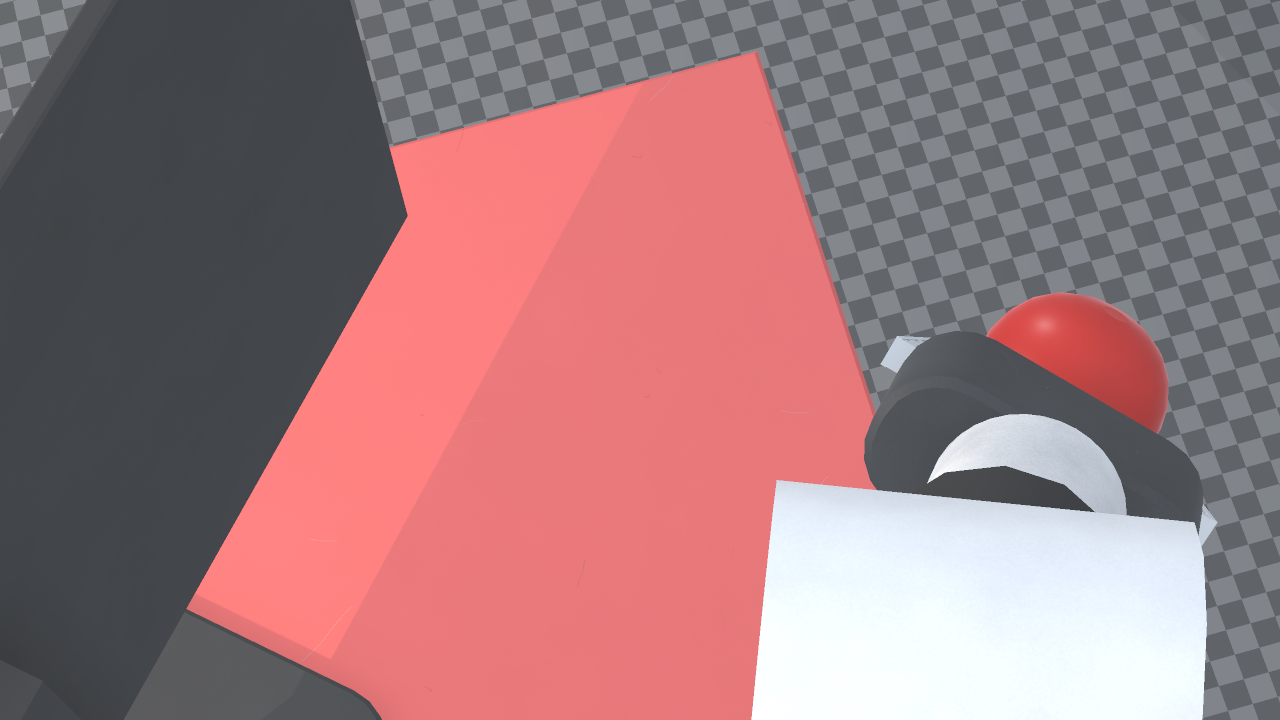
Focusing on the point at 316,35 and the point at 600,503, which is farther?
the point at 600,503

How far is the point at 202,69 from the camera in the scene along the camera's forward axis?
83.4cm

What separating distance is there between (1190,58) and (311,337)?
1.204 metres

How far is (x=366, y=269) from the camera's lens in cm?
108.6

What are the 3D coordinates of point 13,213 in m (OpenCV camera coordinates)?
(-0.174, -0.041, 0.750)

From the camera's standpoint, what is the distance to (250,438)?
3.405ft

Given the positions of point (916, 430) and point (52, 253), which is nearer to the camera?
point (52, 253)

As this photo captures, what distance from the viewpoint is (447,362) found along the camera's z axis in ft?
3.892

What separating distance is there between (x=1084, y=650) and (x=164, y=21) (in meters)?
0.326

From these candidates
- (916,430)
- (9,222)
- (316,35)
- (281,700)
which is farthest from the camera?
(281,700)

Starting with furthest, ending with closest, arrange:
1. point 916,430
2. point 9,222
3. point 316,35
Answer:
1. point 316,35
2. point 916,430
3. point 9,222

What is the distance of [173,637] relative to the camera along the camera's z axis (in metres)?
1.136

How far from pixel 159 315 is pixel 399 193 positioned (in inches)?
8.32

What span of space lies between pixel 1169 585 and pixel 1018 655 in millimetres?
44

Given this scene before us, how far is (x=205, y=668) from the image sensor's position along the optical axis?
113.1 centimetres

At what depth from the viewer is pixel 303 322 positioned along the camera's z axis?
1.038 m

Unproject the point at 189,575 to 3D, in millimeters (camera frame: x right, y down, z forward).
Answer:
(-174, 83, 1039)

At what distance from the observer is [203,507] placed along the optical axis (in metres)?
1.019

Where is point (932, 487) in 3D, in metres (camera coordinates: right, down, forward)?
(0.084, 0.037, 0.772)

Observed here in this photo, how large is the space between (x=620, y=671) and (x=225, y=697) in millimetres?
166

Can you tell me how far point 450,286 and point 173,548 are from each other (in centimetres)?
23.6

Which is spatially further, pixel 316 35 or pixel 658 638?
pixel 658 638

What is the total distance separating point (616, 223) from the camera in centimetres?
120.7
